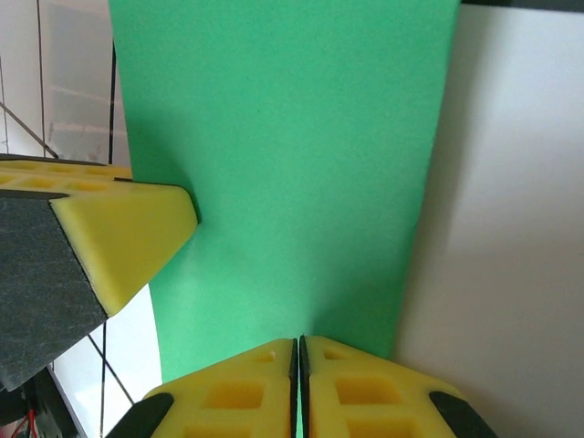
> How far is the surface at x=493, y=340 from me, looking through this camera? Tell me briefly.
2.6 inches or so.
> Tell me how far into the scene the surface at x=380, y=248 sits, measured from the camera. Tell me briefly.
3.1 inches from the camera.
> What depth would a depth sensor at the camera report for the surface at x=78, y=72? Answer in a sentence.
It's about 6.9 inches away.
